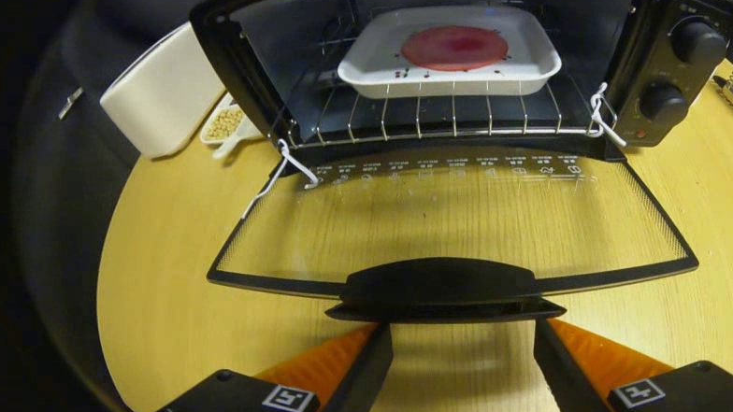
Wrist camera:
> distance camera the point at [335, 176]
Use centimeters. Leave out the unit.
28
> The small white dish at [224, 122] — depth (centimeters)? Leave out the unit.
36
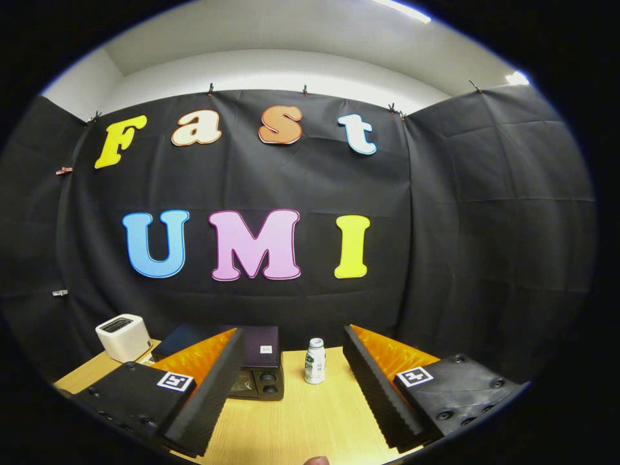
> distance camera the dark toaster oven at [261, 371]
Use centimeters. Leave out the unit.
37
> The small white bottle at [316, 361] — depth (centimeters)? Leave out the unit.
49
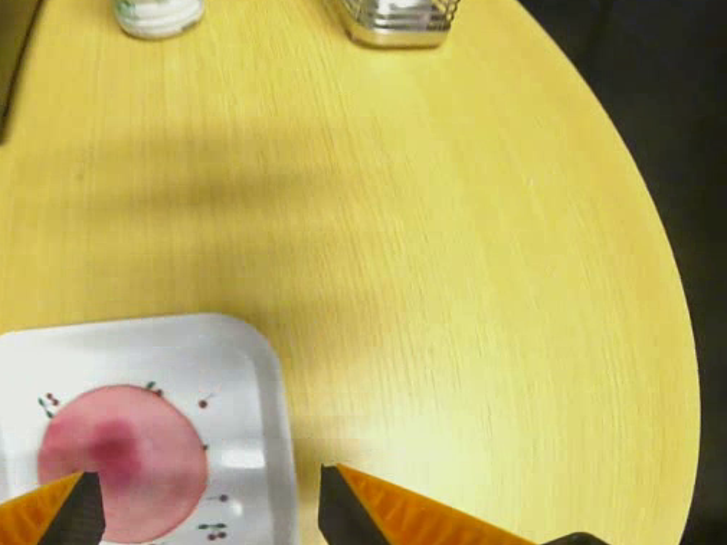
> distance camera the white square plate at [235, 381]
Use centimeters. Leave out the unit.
21
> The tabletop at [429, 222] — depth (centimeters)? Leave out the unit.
25
